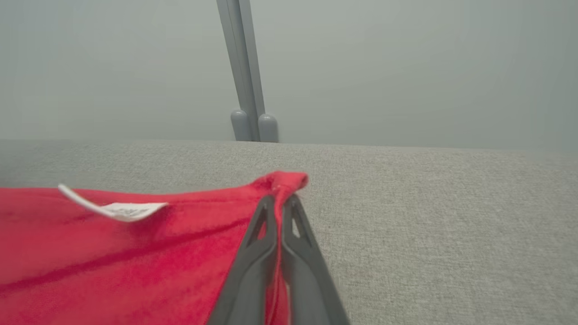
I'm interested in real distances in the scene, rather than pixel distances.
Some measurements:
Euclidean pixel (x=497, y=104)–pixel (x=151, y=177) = 0.561 m
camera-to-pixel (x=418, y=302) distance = 0.155 m
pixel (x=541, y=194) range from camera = 0.223 m
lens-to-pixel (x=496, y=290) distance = 0.160 m
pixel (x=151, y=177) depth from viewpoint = 0.257 m
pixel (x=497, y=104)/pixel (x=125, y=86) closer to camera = Pixel (x=497, y=104)
